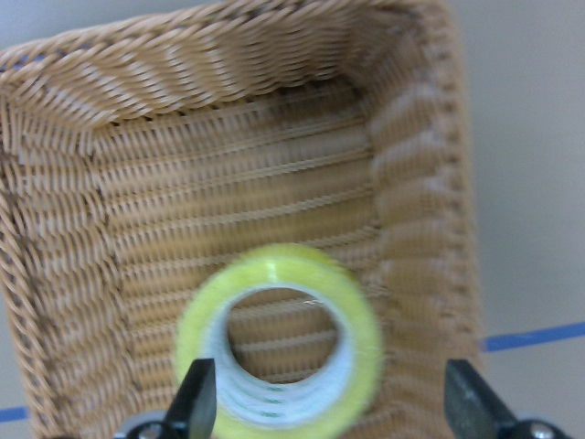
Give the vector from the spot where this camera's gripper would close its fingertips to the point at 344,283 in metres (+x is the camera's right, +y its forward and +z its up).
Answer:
(0.015, 0.082, 0.022)

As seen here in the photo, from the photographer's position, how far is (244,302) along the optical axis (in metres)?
0.300

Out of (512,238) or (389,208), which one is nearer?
(389,208)

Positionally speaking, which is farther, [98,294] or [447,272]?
[98,294]

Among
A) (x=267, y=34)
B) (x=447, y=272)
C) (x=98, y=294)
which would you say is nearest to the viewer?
(x=267, y=34)

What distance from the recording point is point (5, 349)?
1.011ft

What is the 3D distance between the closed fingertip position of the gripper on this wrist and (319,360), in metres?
0.155

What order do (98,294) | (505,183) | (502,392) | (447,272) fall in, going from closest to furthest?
(447,272) < (98,294) < (505,183) < (502,392)

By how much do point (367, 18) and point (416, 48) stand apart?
0.029 metres

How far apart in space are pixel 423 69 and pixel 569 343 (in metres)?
0.243

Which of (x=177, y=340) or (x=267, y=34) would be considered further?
(x=177, y=340)

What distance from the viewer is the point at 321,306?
305 mm

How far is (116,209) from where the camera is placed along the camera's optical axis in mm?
283

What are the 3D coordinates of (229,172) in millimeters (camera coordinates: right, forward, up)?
(-45, 282, 31)

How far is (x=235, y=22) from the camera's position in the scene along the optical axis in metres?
0.197

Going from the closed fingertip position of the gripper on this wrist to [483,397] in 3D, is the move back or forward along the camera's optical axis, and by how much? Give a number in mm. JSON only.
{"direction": "back", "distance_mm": 40}

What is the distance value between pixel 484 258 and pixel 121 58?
26.9 cm

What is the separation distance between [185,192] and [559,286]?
0.279 m

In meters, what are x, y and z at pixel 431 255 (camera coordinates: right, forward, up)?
(0.079, 0.246, -0.021)

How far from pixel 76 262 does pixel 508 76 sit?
30.9 cm

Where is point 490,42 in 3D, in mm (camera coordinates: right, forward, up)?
(132, 287, 120)

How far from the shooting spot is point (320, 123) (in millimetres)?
280

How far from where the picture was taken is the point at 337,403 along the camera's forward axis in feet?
0.833

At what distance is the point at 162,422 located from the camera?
110mm

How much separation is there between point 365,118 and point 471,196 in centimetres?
9.8

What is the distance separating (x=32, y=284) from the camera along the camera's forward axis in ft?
0.763

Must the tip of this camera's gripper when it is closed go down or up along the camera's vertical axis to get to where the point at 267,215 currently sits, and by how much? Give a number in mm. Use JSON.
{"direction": "up", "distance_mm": 61}
